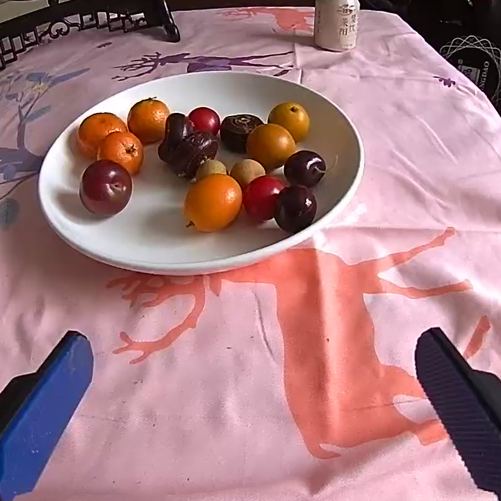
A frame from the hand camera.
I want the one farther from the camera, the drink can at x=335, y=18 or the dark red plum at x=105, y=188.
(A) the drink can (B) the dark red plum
(A)

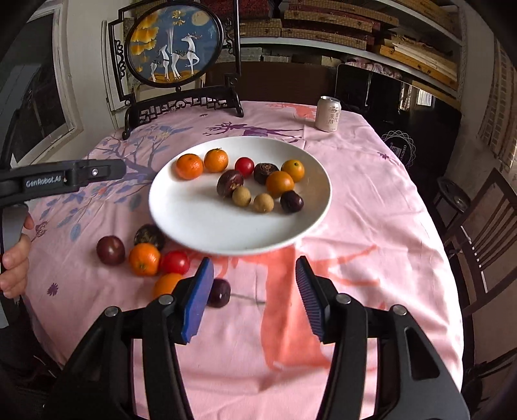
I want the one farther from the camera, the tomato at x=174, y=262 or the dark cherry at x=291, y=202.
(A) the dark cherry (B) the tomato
(A)

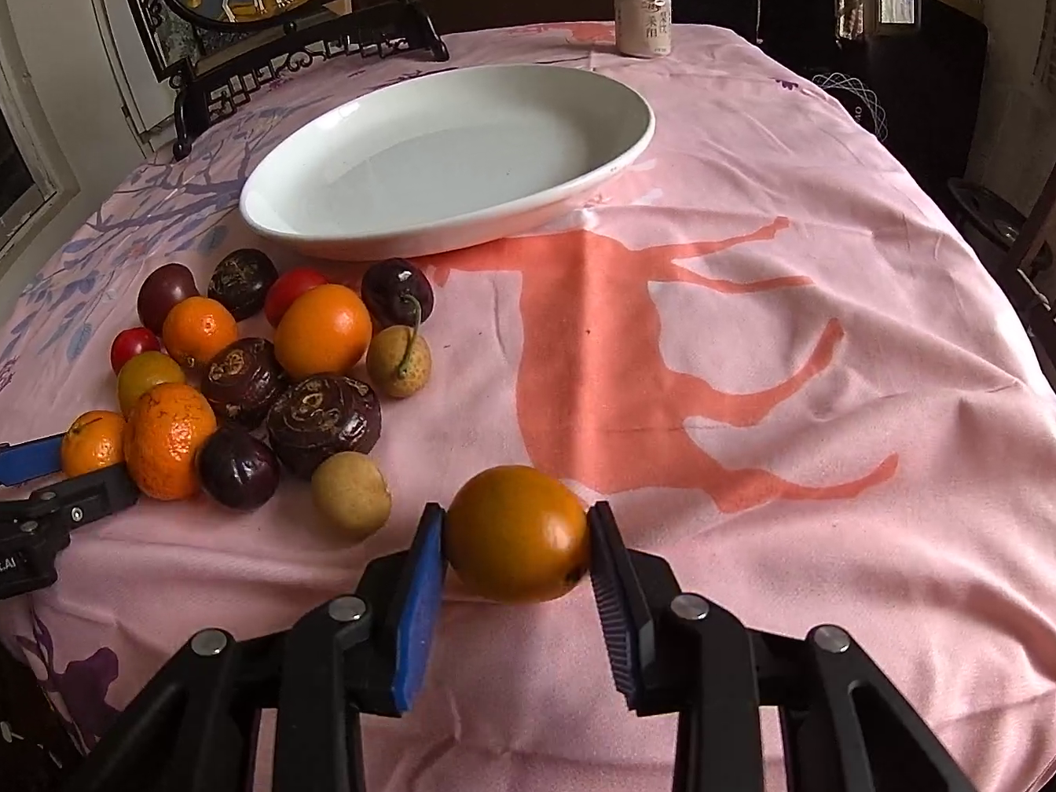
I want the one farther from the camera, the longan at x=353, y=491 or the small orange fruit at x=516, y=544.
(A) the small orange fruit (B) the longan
(B)

